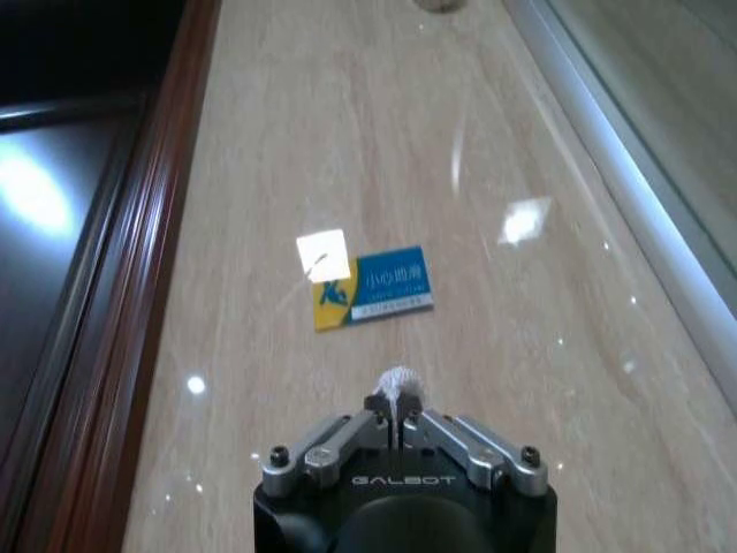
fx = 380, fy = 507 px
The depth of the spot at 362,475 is 0.14 m.
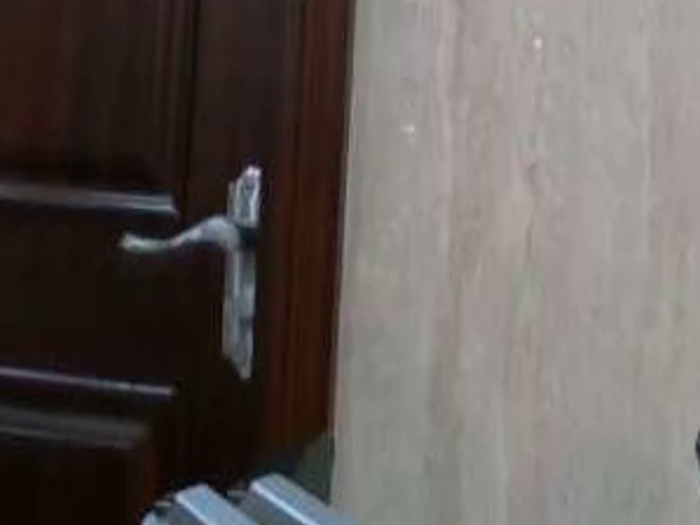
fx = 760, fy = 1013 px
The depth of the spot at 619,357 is 0.58 m.
